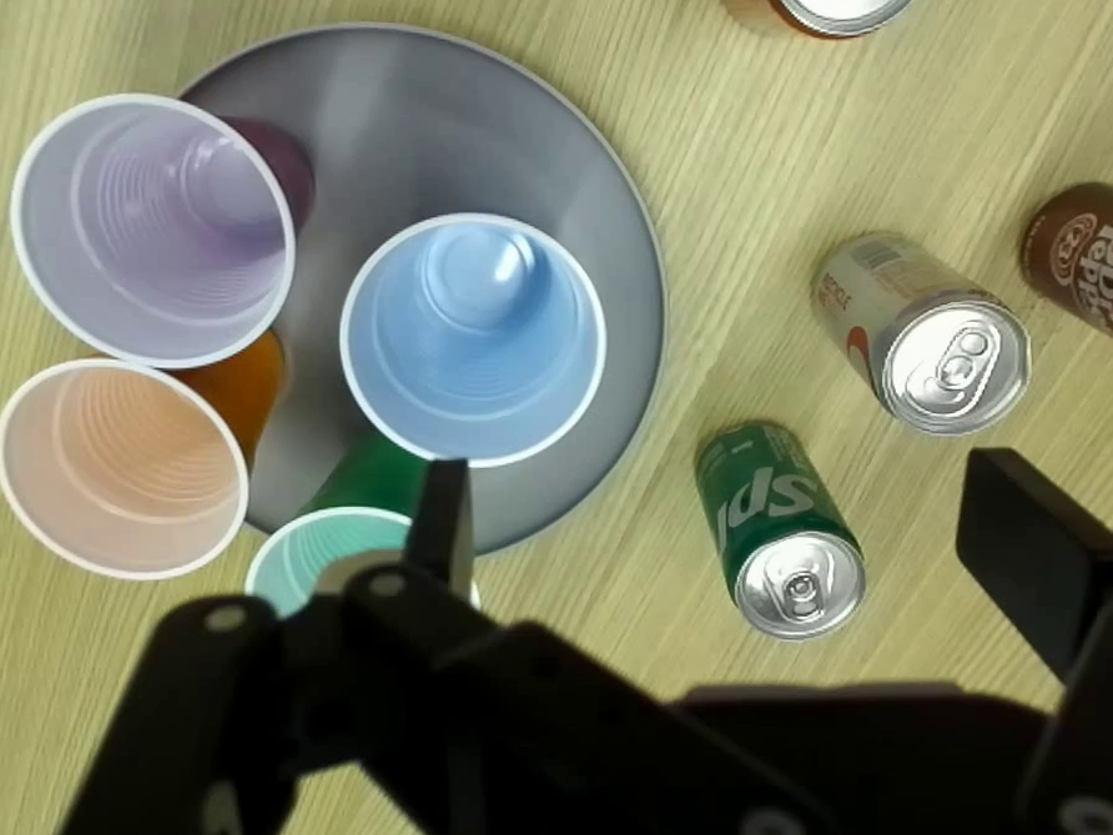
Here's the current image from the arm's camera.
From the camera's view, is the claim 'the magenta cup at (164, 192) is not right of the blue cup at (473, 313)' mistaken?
no
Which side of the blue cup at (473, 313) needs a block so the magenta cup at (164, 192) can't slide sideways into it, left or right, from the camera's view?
left
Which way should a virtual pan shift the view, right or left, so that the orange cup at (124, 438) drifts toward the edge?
right
